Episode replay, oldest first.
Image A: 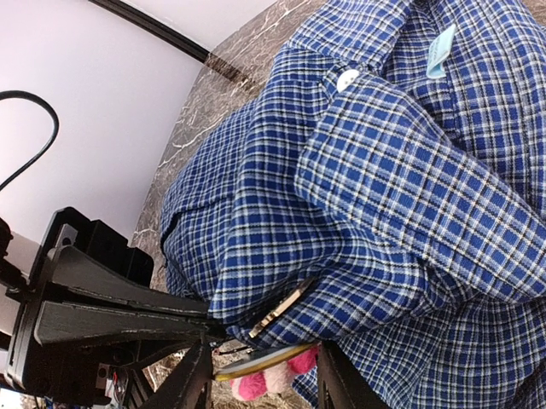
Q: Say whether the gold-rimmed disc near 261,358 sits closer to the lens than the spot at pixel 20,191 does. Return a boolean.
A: true
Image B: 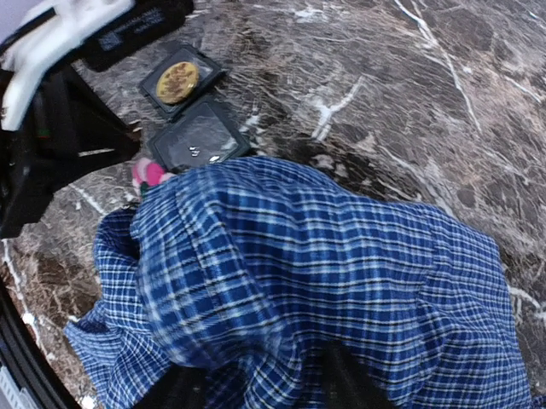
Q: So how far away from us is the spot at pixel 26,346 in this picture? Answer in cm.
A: 24.2 centimetres
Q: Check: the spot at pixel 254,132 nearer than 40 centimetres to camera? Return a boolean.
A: true
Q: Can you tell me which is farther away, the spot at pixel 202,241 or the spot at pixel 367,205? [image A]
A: the spot at pixel 202,241
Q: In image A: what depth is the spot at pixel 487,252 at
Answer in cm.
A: 7.2 centimetres
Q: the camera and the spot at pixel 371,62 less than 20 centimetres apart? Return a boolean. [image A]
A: true
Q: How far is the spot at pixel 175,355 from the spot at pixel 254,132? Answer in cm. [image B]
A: 18.6 centimetres
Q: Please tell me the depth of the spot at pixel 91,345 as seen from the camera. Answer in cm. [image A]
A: 9.2 centimetres
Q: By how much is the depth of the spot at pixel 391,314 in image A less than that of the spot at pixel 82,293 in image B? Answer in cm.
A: 15.2 centimetres
